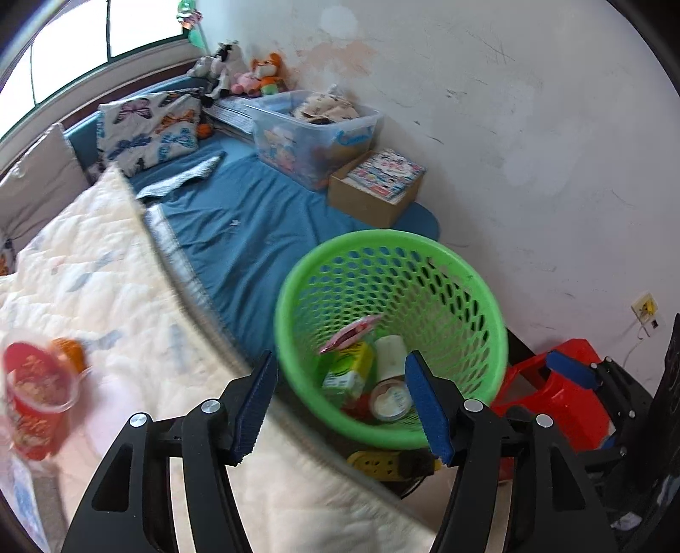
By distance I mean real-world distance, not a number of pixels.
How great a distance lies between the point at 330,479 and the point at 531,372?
0.910m

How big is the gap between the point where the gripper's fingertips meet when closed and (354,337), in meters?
0.285

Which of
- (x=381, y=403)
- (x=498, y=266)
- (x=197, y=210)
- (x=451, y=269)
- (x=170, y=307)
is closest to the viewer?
(x=170, y=307)

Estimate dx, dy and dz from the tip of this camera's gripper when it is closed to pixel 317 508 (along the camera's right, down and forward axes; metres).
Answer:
(-0.015, 0.118, 0.005)

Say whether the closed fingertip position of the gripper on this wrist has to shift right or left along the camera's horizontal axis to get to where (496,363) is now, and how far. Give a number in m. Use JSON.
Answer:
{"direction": "right", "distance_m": 0.179}

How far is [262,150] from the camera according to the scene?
2.818ft

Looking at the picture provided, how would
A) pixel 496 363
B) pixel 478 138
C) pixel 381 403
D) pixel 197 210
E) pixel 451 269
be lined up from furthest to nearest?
pixel 197 210 > pixel 478 138 > pixel 381 403 > pixel 451 269 > pixel 496 363

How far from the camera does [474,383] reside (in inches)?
10.61

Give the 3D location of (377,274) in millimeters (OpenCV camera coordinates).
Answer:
(58, -23, 393)

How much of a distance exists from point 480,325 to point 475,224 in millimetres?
577

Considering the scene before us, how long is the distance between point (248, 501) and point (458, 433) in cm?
15.9

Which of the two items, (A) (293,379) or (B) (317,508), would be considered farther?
(A) (293,379)

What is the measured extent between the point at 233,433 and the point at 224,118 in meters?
1.372

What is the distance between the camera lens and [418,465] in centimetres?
30.4

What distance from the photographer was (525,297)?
29.18 inches

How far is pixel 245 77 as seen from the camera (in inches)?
34.99

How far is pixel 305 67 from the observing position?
2.603 ft

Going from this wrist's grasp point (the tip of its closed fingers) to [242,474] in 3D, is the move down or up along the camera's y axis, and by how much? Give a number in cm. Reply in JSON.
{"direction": "down", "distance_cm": 9.6}

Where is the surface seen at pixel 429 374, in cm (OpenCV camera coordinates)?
(3.5, 3.3, 9.6)

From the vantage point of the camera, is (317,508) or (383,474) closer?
(317,508)

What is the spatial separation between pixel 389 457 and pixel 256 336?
0.364 m

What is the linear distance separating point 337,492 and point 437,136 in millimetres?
868

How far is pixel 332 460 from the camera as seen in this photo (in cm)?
16.5

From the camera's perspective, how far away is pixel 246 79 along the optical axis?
88.9cm

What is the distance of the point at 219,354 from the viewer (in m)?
0.195

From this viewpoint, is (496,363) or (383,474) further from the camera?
(383,474)

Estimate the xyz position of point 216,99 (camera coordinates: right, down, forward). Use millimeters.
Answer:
(-639, -985, 982)
